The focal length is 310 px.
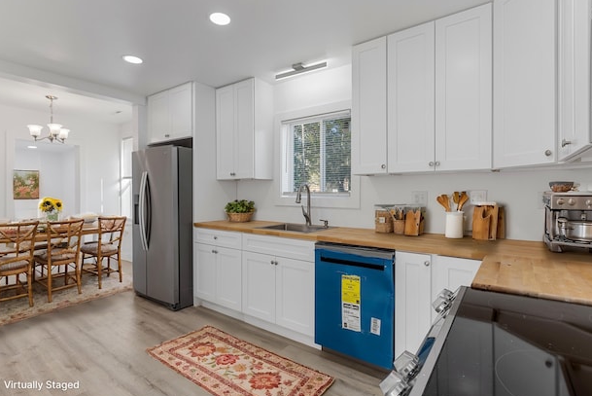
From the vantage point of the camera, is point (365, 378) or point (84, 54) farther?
point (84, 54)

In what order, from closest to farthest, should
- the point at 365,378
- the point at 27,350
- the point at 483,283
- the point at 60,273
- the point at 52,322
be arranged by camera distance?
the point at 483,283, the point at 365,378, the point at 27,350, the point at 52,322, the point at 60,273

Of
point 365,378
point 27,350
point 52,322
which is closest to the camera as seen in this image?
point 365,378

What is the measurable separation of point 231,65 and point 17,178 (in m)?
6.91

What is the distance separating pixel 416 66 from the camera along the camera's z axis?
2284 millimetres

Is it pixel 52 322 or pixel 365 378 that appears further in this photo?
pixel 52 322

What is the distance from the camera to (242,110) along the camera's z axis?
11.4 feet

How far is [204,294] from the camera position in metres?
3.43

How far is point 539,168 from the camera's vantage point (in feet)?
6.73

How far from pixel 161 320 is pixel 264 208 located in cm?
157

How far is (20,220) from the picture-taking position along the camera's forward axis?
4608mm

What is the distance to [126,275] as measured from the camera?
478cm

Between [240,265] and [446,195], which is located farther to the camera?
[240,265]

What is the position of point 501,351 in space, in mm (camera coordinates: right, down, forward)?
(522, 391, 787)

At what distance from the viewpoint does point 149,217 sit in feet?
11.9

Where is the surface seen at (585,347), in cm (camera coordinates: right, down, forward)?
(74, 38, 79)

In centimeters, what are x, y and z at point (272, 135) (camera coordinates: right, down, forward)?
(-26, -71, 357)

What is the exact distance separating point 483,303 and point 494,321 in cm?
16

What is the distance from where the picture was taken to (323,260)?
2367 millimetres

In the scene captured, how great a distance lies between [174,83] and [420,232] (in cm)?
304

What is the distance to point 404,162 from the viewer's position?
93.2 inches

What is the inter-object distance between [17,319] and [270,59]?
3571mm

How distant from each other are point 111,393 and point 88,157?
506 centimetres
